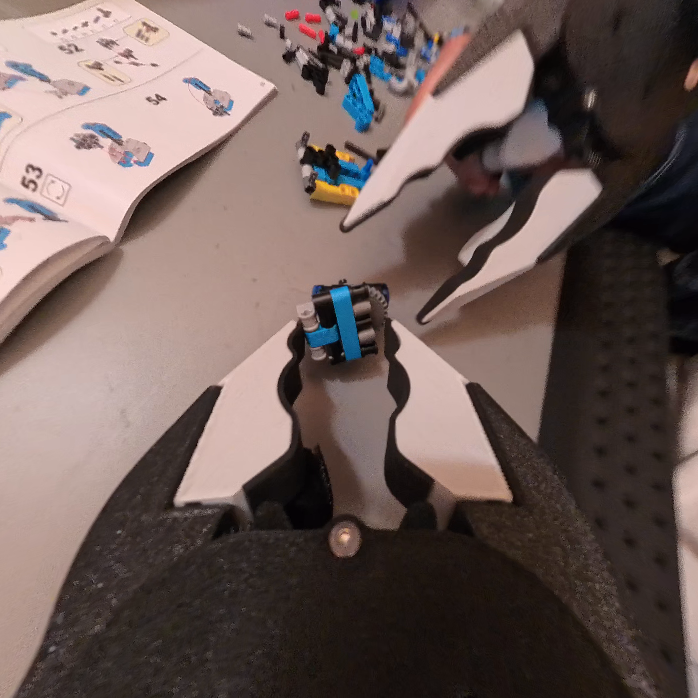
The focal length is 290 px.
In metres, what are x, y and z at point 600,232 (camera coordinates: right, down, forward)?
(0.241, -0.111, 0.281)

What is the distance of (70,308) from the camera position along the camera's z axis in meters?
0.14

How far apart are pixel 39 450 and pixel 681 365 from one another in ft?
1.66

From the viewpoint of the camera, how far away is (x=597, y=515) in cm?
16.7

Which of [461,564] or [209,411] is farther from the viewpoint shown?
[209,411]

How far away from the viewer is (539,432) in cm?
19.9

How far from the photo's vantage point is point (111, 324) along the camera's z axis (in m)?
0.14

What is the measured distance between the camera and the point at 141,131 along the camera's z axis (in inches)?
6.65

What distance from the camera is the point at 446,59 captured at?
0.14m

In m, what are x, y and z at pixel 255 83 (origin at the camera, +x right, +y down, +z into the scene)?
(-0.071, -0.201, 0.222)

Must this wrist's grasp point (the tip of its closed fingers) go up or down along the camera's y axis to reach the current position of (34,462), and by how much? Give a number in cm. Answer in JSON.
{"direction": "down", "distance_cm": 5.9}

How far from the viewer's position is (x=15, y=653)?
0.10 metres

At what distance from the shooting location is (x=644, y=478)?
7.36 inches

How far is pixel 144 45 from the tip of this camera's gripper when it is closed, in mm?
246

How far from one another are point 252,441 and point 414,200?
0.766ft

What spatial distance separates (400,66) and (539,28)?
23.9 cm

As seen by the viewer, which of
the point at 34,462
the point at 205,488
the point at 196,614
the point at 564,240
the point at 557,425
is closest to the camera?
the point at 196,614

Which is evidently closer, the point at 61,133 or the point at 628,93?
the point at 628,93

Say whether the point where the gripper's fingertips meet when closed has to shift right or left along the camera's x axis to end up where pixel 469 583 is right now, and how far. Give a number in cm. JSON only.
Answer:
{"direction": "right", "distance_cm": 1.9}

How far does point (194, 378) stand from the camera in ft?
0.47

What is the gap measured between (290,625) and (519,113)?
18.5cm

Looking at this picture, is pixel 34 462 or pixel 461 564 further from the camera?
pixel 34 462

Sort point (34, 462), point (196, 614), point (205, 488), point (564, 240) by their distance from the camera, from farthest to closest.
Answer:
point (564, 240)
point (34, 462)
point (205, 488)
point (196, 614)

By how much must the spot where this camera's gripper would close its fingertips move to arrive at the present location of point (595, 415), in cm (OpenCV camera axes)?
(16.3, 5.8, 4.1)

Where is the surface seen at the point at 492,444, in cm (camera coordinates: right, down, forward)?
(3.6, 2.4, 7.3)

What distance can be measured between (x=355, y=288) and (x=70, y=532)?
0.476 feet

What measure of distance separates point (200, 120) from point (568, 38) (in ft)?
0.66
